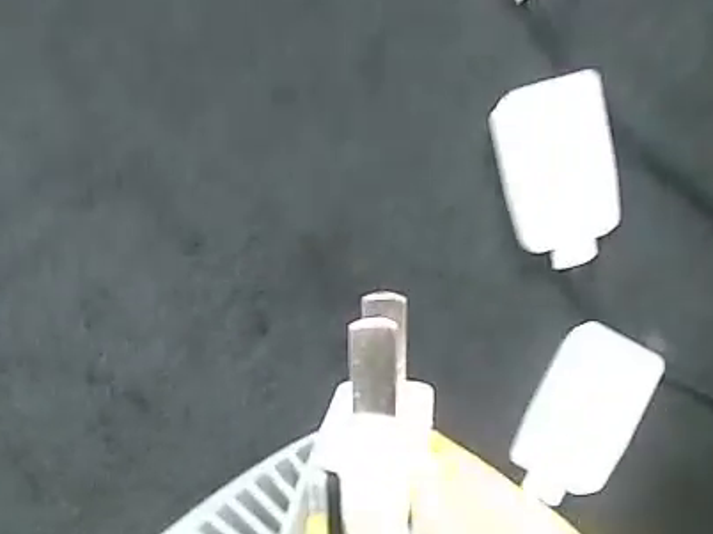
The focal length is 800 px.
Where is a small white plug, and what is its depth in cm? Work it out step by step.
Location: (548, 126)
Edge pixels: (540, 81), (579, 265)
Apparent span = sqrt((579 - 540)**2 + (265 - 81)**2) = 188 px
Actual span ~ 6.1 cm
Distance from the camera = focal length * actual span / apparent span = 800 * 6.1 / 188 = 26.0 cm
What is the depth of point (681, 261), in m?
0.269
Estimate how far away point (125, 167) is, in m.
0.276
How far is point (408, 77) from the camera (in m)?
0.271
